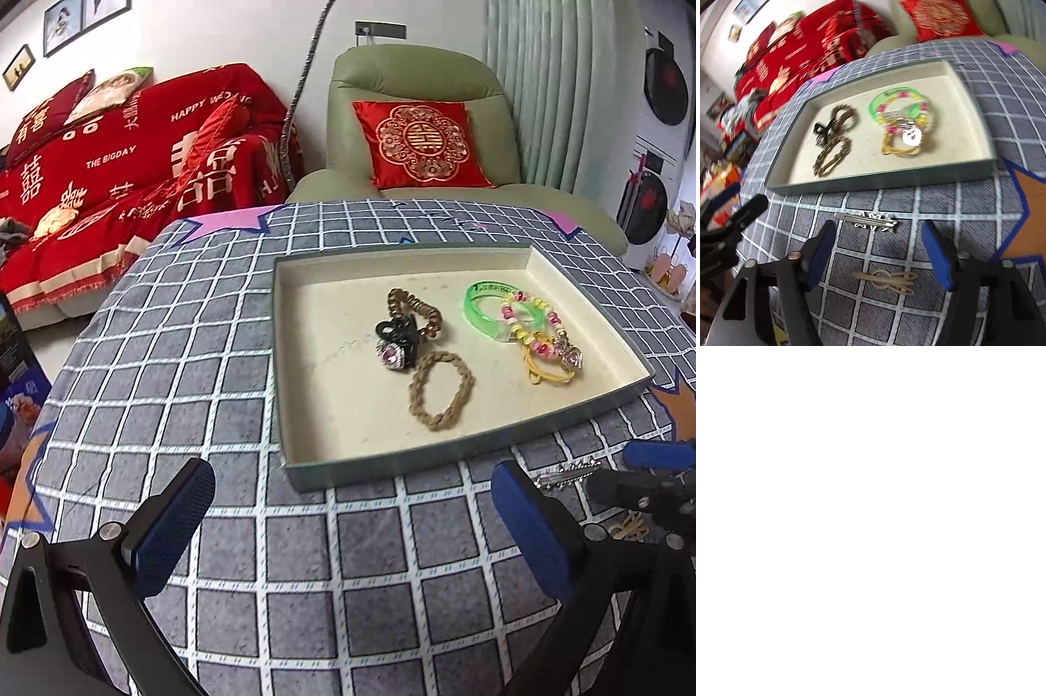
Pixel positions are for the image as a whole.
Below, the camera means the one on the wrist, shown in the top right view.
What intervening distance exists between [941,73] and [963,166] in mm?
205

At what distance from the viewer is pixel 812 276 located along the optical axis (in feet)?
0.222

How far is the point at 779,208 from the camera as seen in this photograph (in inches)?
8.81

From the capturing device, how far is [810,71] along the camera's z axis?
3.104ft

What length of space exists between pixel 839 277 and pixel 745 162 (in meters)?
0.747

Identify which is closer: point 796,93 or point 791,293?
point 791,293

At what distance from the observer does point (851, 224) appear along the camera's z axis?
162 mm

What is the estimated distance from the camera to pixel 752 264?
60mm

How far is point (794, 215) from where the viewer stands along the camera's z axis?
0.668ft

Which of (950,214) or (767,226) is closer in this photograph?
(950,214)

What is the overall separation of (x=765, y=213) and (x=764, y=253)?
72mm

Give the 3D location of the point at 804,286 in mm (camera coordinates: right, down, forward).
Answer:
(-33, 53, 59)

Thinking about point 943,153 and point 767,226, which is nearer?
point 943,153

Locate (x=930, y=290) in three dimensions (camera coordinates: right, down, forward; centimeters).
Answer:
(4.6, 9.5, 10.1)

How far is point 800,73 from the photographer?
109.1 cm

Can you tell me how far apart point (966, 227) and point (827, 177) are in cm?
16.9

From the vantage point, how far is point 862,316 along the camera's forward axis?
0.108 m
